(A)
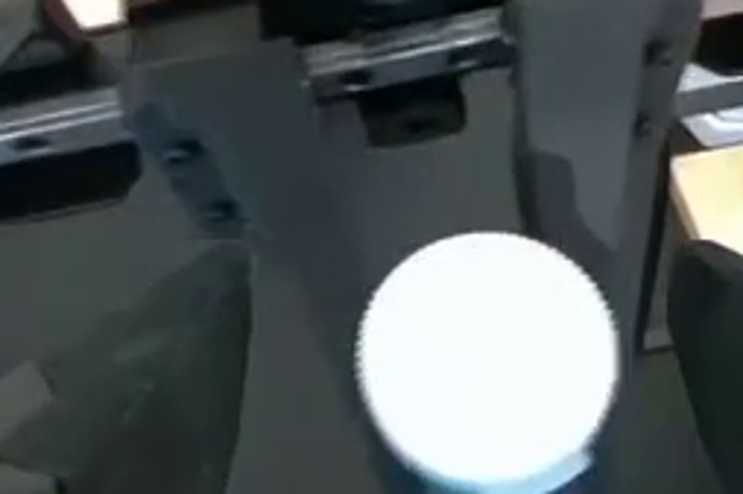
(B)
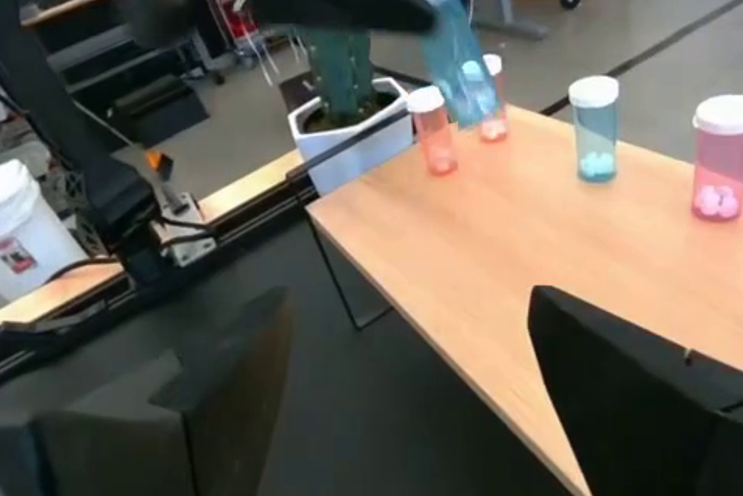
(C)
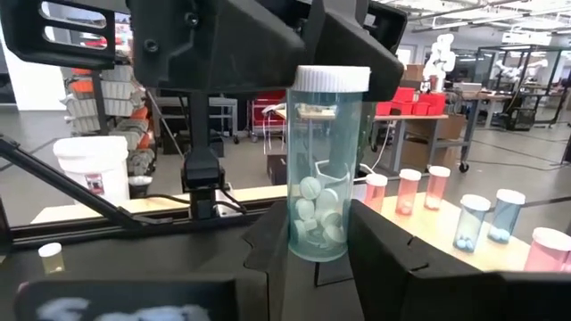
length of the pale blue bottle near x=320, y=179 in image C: 0.06 m.
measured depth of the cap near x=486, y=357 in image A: 0.10 m.
